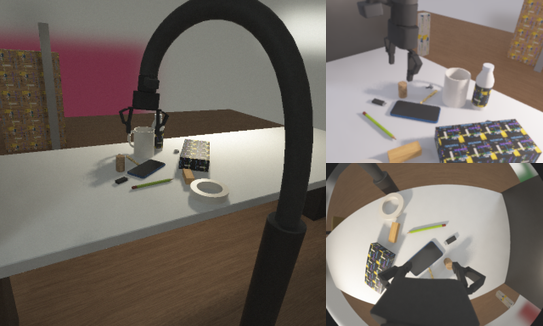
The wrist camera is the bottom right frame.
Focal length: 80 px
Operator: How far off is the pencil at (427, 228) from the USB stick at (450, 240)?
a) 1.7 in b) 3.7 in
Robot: b
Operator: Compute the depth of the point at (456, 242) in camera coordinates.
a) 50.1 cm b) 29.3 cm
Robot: b
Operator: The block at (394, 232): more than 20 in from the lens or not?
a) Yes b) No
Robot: b
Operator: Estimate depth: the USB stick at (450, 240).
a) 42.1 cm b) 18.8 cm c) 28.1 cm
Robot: c
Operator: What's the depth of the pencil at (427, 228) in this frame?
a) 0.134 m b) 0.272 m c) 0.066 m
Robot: b
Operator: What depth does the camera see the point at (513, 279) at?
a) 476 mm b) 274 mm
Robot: b
